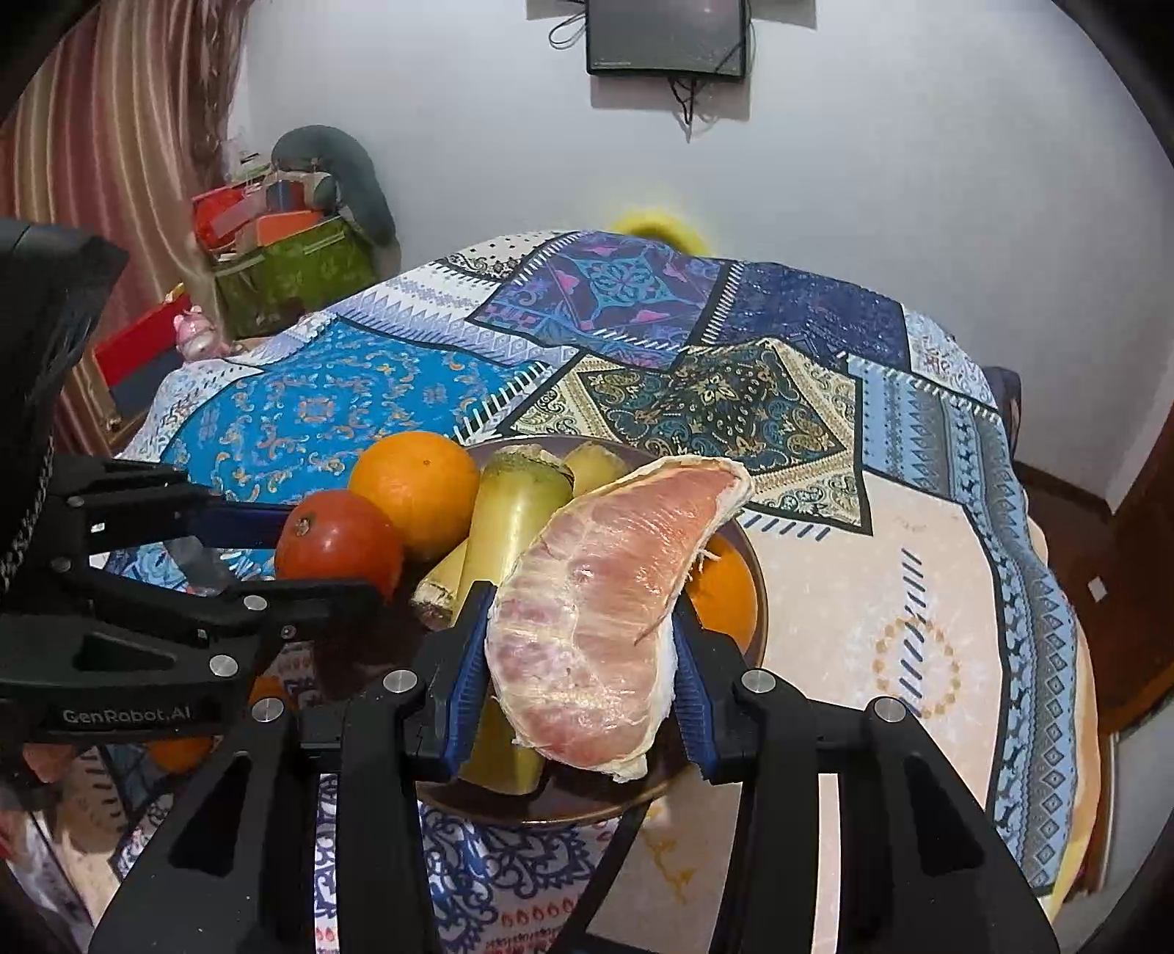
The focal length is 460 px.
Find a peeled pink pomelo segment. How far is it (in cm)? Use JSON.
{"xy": [580, 654], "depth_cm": 8.7}
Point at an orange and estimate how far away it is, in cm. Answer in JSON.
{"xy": [422, 478], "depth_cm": 18.4}
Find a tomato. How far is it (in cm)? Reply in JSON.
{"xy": [336, 534], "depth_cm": 13.6}
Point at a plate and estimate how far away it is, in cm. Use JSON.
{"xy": [572, 796], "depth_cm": 12.1}
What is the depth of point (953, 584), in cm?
18.0
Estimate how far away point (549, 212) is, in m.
1.139
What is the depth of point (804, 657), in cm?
16.7
